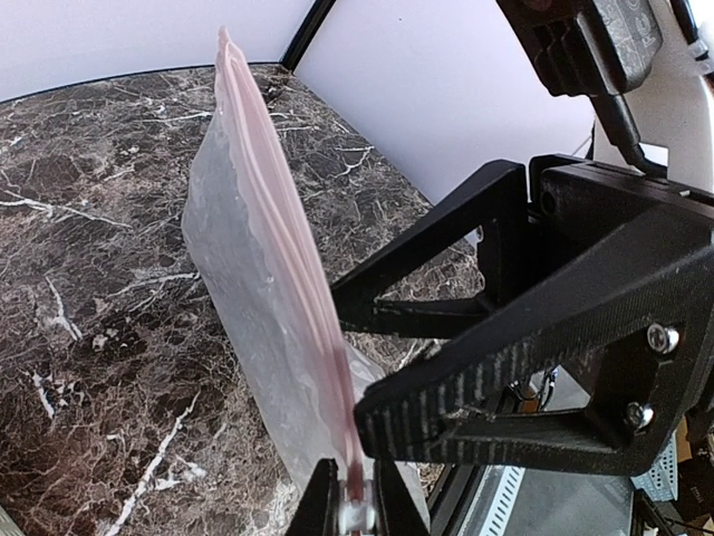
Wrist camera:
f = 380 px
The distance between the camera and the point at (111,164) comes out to 0.382 m.
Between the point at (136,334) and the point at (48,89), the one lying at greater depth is the point at (48,89).
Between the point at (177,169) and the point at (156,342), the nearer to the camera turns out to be the point at (156,342).
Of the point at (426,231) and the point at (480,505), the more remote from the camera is the point at (480,505).
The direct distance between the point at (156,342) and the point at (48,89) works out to 0.426 m.
